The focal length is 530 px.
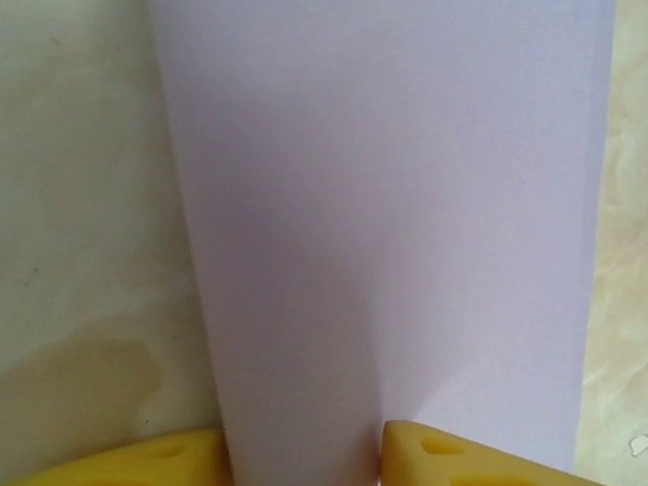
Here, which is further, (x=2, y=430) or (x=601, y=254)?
(x=601, y=254)

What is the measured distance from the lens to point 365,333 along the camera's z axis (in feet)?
0.311

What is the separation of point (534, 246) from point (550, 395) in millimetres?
40

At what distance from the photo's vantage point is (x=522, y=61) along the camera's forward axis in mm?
97

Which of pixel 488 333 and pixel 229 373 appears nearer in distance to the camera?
pixel 229 373

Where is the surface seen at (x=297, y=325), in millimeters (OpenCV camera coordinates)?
(-4, 14, 88)

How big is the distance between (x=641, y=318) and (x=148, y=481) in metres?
0.130

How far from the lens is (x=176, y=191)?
0.249 ft

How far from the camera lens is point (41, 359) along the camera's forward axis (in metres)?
0.072

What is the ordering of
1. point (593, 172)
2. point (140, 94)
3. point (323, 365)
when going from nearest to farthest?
point (140, 94) < point (323, 365) < point (593, 172)

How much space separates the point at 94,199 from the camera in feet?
0.233

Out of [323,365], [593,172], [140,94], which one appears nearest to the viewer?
[140,94]

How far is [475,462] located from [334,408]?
1.11 inches

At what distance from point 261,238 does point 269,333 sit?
0.016m

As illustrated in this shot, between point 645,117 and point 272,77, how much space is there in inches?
3.64

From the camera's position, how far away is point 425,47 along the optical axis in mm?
87

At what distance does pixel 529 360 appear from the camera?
0.392 ft

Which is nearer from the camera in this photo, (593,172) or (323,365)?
(323,365)

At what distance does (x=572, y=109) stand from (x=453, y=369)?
0.187ft

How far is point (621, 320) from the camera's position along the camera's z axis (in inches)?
5.40

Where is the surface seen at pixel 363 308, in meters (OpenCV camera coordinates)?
(0.007, 0.011, 0.093)

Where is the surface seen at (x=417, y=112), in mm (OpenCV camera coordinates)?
(15, -22, 89)

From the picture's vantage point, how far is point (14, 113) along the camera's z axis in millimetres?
64
